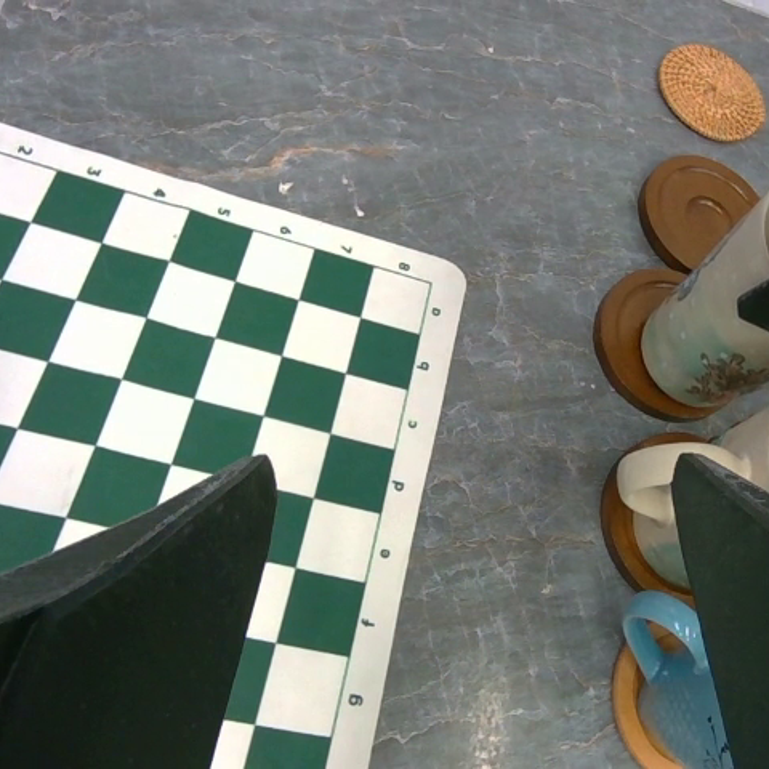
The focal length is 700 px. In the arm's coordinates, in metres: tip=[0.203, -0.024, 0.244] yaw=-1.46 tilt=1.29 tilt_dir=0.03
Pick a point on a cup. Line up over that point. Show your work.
Cup: pixel (713, 356)
Where the gripper would land: (347, 592)
Error right in the image ≈ 0.186 m
Error up in the image ≈ 0.126 m
Image right, in the arm's axes = (cos(yaw), sin(yaw)) = (cos(-1.46), sin(-1.46)) = (0.111, -0.994)
Image up, in the arm's axes = (-sin(yaw), cos(yaw)) = (0.994, 0.111)
Move = error right × image right + error up × image up = 0.186 × (0.111, -0.994) + 0.126 × (0.994, 0.111) = (0.146, -0.171) m
Goal = tip + move = (0.203, -0.024) + (0.146, -0.171) = (0.349, -0.195) m
Length of the move = √(0.146² + (-0.171)²) = 0.225 m
Lined up to begin with (within 0.02 m)? 0.225 ≥ 0.02, so no
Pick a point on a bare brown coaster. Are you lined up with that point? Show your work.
Bare brown coaster: pixel (699, 199)
Where the gripper would land: (347, 592)
Error right in the image ≈ 0.239 m
Error up in the image ≈ 0.291 m
Image right, in the arm's axes = (cos(yaw), sin(yaw)) = (cos(-1.46), sin(-1.46)) = (0.111, -0.994)
Image up, in the arm's axes = (-sin(yaw), cos(yaw)) = (0.994, 0.111)
Move = error right × image right + error up × image up = 0.239 × (0.111, -0.994) + 0.291 × (0.994, 0.111) = (0.316, -0.205) m
Goal = tip + move = (0.203, -0.024) + (0.316, -0.205) = (0.519, -0.229) m
Length of the move = √(0.316² + (-0.205)²) = 0.377 m
Lined up (within 0.02 m)? 0.377 ≥ 0.02, so no
